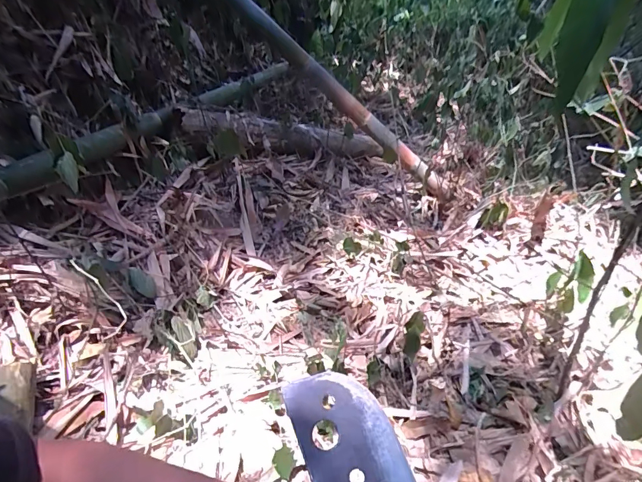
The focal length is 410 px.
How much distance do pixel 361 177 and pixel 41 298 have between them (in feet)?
3.982

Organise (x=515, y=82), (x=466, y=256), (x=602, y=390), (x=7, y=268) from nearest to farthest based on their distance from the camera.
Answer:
(x=7, y=268), (x=602, y=390), (x=466, y=256), (x=515, y=82)

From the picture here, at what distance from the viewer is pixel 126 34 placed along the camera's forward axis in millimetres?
1534

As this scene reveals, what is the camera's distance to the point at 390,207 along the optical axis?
1.588 meters

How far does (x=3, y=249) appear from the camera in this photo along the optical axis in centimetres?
94.6

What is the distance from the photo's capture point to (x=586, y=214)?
1.784 meters

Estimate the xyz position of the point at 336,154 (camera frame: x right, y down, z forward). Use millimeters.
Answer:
(66, -364, 1724)

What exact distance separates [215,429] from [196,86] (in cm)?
152.3

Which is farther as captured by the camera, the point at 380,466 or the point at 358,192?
the point at 358,192

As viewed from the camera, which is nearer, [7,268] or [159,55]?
[7,268]

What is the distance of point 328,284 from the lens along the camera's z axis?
46.37 inches

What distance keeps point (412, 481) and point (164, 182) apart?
126.1cm

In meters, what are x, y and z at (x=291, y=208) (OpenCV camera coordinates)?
(-0.099, -0.111, 1.379)

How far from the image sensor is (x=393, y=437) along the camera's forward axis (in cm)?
30.7

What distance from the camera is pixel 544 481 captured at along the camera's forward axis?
2.517 feet

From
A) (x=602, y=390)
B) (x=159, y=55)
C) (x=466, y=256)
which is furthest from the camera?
(x=159, y=55)

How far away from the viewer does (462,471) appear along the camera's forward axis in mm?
794

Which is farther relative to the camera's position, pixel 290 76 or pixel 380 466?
pixel 290 76

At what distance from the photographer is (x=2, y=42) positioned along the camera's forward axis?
4.024 ft

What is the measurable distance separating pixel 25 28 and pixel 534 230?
6.126ft

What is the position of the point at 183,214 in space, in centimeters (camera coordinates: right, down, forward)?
(-44.3, -8.5, 131.8)

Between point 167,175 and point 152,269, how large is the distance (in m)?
0.428

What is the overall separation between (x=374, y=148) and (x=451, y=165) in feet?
1.410
